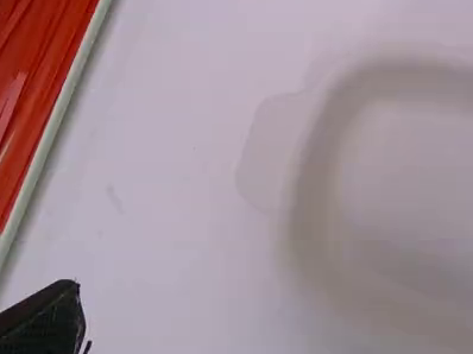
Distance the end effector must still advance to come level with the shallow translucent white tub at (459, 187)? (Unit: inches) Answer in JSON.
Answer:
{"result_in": 5.7}
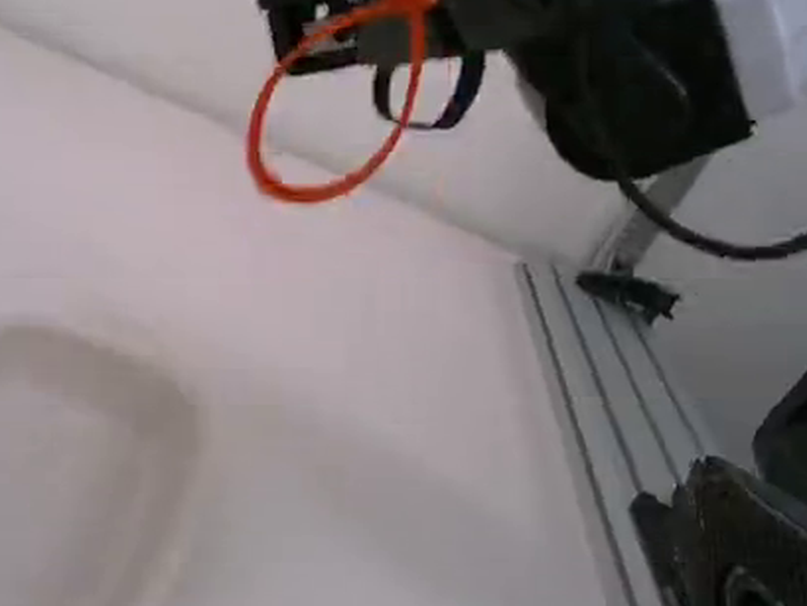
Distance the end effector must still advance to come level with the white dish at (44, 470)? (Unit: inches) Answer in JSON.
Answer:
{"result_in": 8.6}
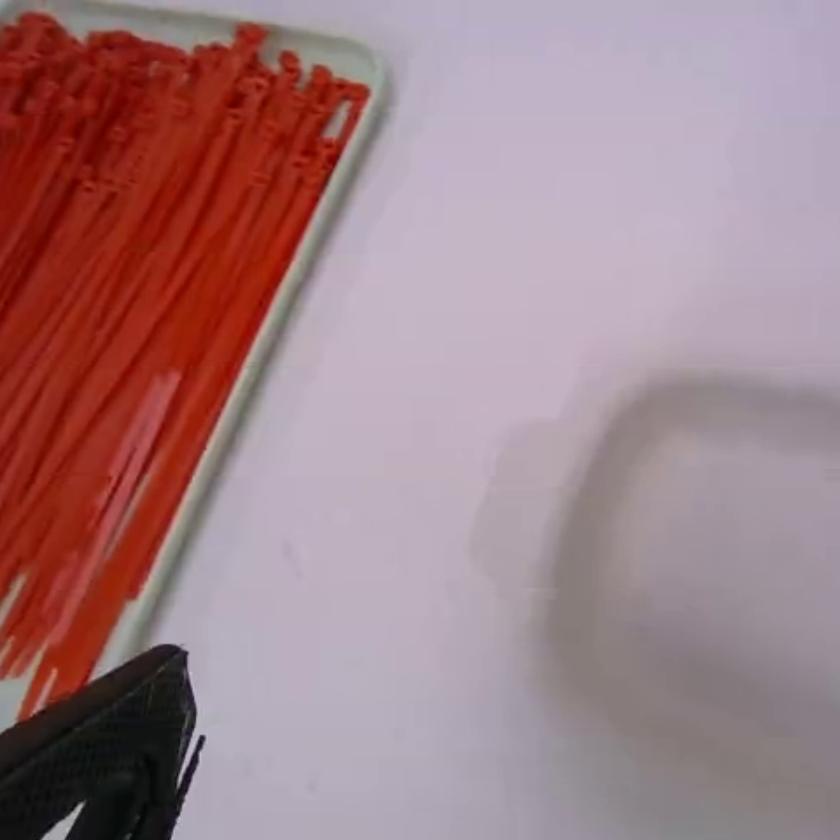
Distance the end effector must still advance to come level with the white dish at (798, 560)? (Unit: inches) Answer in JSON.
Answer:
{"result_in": 5.3}
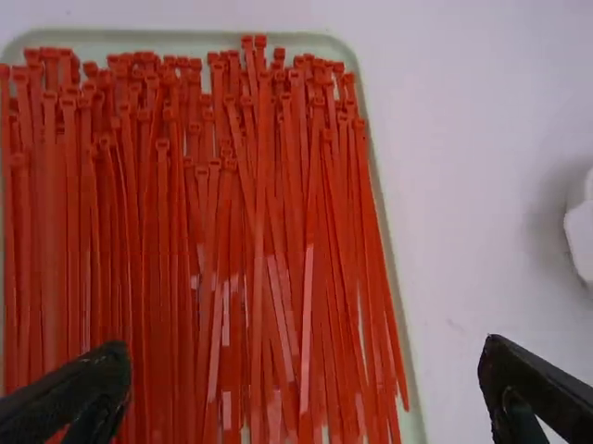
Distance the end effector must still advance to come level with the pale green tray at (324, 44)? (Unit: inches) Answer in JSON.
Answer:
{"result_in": 10.8}
